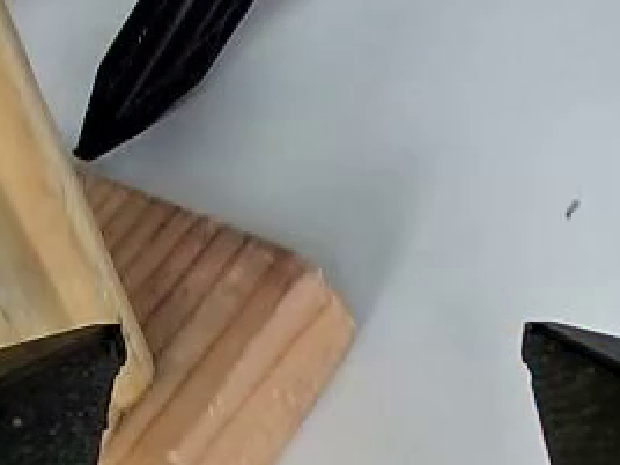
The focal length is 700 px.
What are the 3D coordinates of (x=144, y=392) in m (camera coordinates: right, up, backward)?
(-0.036, -0.035, -0.149)

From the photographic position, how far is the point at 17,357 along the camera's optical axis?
0.08 metres

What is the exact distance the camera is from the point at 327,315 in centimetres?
16.1

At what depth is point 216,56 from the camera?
23.8 centimetres

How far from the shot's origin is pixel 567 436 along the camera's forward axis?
0.09 meters

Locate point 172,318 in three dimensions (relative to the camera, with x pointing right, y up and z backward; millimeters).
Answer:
(-32, -20, -161)

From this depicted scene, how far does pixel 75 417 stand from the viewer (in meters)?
0.08

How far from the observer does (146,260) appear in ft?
0.58

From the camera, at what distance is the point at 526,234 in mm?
176

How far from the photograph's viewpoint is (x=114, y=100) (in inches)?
8.92

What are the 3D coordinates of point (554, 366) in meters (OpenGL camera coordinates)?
(0.031, -0.017, -0.089)

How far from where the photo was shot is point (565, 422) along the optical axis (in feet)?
0.28
